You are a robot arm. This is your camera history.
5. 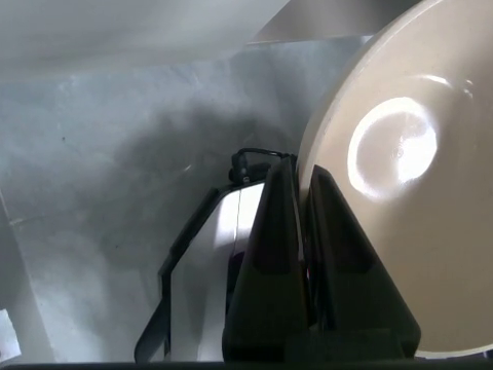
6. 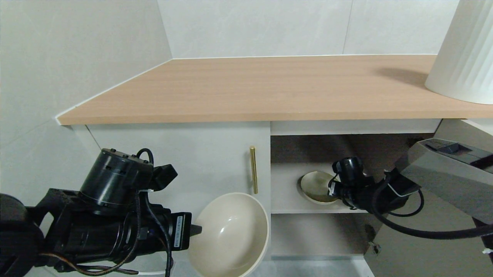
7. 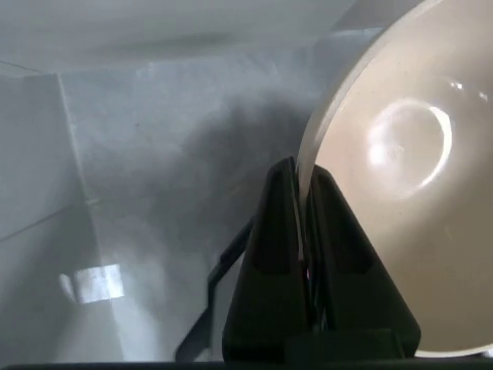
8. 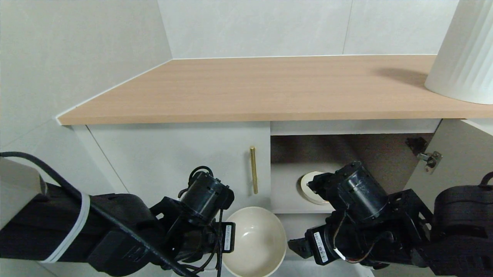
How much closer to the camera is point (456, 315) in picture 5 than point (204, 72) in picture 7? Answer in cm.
42.8 centimeters.
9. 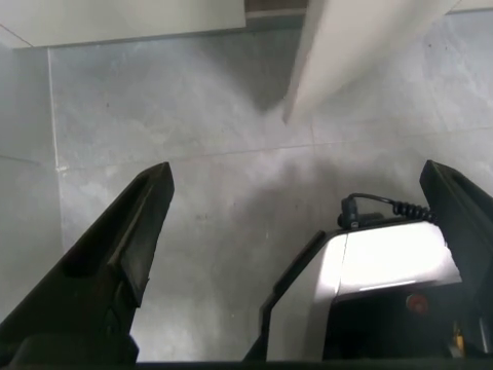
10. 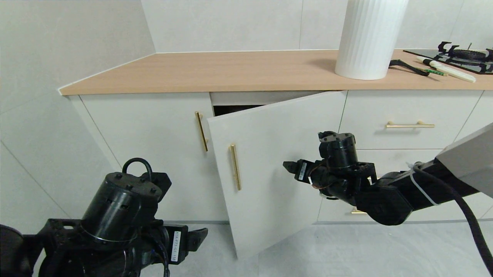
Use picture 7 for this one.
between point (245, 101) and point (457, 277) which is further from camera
Point (245, 101).
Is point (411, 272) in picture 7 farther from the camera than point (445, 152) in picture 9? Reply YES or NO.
NO.
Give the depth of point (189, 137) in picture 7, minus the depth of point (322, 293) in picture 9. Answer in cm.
12.9 centimeters.
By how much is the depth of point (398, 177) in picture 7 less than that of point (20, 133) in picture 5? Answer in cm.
42.5 centimeters.
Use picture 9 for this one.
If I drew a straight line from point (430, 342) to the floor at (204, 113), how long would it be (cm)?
58.7 centimeters.
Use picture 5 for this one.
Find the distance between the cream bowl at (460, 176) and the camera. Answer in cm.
17.3 centimeters.
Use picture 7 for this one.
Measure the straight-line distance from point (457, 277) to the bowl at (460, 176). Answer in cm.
5.4 centimeters.
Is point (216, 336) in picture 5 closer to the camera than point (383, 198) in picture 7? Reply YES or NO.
NO.
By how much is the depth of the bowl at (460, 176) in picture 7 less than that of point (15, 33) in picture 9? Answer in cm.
43.5 centimeters.
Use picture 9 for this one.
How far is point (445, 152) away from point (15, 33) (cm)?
85.9 centimeters.
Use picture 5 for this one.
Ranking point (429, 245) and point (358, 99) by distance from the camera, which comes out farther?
Point (429, 245).
